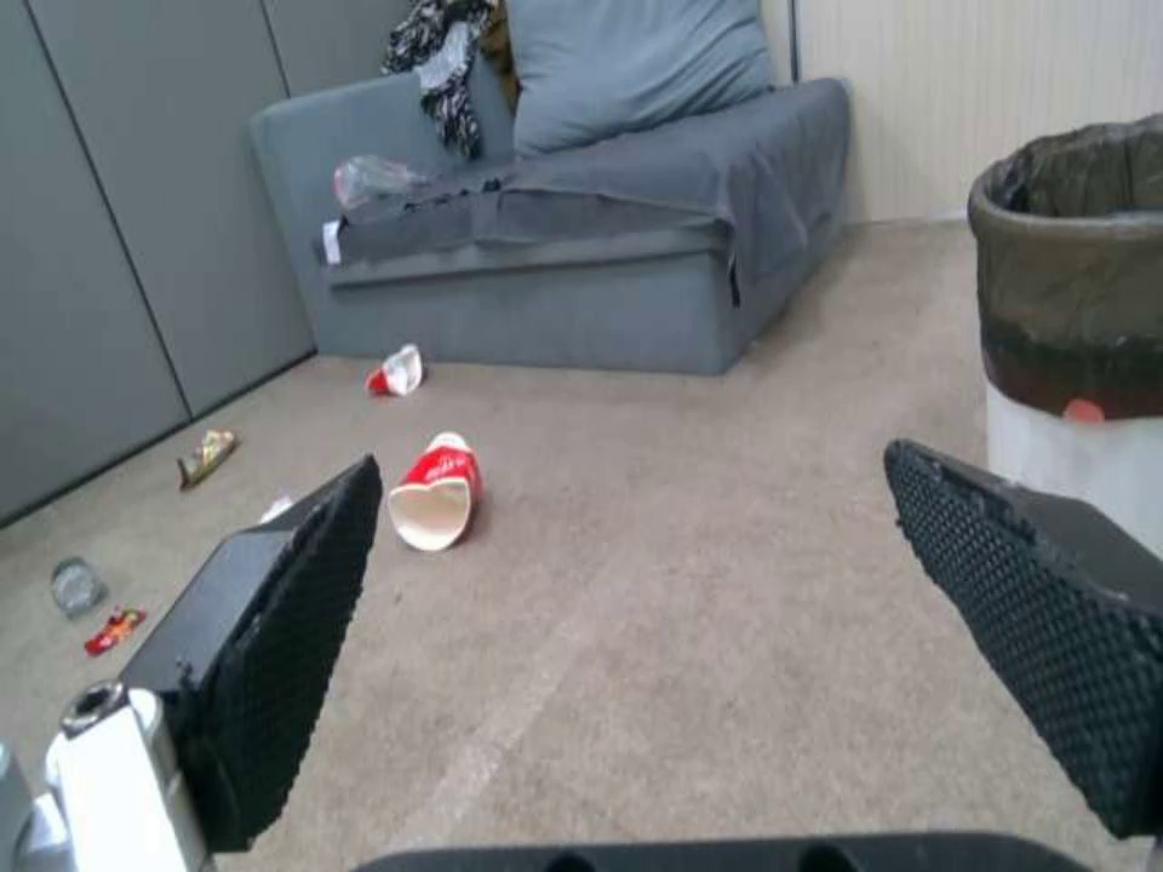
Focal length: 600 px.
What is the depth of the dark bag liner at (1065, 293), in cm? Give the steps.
Physical size ≈ 22.9 cm
Edges: (1065, 135), (1065, 407)
Size in the image = 407 - 135 = 272 px
Distance = focal length × physical size / size in the image = 600 × 22.9 / 272 = 50.5 cm
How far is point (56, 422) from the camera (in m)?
1.423
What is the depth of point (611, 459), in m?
0.891
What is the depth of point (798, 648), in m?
0.529
